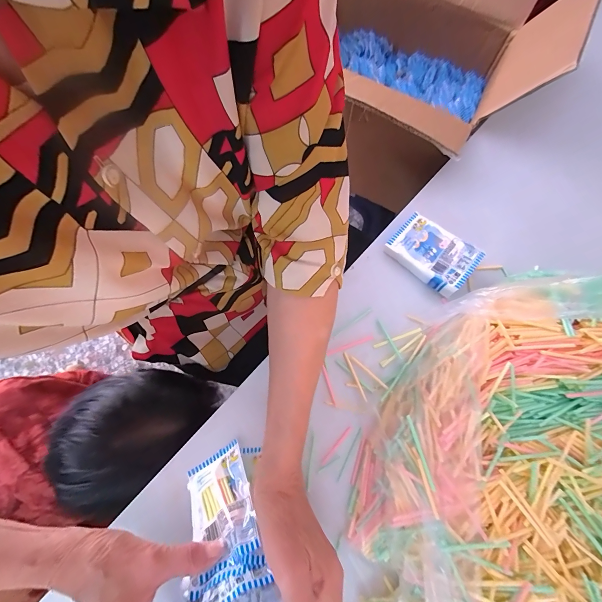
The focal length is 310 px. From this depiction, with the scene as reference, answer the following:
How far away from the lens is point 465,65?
644 mm

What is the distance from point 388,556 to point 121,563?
0.230 meters

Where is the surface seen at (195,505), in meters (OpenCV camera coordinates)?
(-0.105, 0.204, 0.305)

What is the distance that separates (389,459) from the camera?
29.8 cm

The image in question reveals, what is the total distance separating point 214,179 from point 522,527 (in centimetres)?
40.0

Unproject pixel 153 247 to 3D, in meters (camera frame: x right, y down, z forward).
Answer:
(-0.116, -0.042, 0.240)

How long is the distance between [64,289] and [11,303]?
0.089 ft

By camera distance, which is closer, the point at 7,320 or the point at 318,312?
the point at 7,320

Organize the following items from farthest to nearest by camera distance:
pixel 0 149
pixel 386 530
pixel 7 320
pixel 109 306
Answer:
1. pixel 386 530
2. pixel 109 306
3. pixel 7 320
4. pixel 0 149

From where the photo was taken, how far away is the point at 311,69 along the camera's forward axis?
0.186 metres

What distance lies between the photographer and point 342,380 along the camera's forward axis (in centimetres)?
36.0

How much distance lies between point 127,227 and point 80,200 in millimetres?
35

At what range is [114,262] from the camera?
216mm

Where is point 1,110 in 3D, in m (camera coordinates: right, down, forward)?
(-0.141, -0.090, 0.144)

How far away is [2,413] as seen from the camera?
0.443m

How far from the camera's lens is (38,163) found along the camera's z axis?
165 millimetres

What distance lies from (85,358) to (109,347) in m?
0.091

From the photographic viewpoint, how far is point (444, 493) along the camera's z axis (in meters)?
0.283

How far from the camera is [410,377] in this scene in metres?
0.341

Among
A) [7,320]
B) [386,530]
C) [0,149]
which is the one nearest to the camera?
[0,149]

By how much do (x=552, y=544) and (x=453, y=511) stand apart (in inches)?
3.28

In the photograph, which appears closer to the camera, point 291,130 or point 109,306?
point 291,130
